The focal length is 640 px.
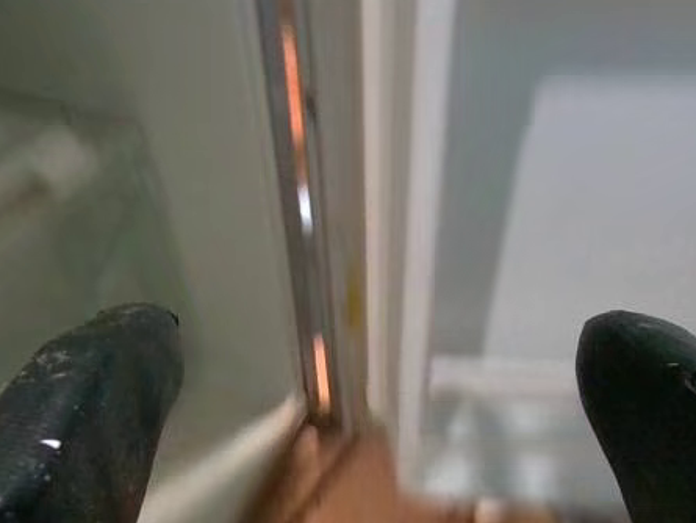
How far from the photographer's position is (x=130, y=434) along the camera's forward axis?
0.254 ft

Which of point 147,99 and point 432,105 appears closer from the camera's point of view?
point 432,105

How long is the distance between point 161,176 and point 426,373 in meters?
0.20

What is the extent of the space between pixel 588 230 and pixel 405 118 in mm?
160

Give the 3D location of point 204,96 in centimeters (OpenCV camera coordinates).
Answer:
(-7.5, -8.5, 33.3)

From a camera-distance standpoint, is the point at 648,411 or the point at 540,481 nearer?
the point at 648,411

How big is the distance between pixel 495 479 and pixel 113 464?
344 mm

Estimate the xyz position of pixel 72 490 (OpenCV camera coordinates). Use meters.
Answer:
(-0.028, 0.023, 0.063)

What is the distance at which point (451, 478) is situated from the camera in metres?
0.38

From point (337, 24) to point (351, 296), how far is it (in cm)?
16.5

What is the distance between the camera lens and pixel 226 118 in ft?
1.11

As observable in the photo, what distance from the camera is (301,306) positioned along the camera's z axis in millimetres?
421

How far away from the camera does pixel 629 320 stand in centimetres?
9.3

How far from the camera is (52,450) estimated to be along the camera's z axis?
6.0 centimetres

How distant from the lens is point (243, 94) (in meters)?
0.32

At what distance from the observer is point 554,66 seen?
0.29 m

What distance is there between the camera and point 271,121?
0.33m

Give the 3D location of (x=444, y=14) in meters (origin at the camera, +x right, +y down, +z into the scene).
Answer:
(0.029, -0.073, 0.194)

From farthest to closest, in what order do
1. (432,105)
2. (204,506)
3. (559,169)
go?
(204,506)
(559,169)
(432,105)

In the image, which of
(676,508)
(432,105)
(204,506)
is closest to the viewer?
(676,508)

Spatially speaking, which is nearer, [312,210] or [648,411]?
[648,411]

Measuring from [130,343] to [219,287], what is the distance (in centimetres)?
35.6

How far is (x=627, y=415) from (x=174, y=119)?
1.018 feet
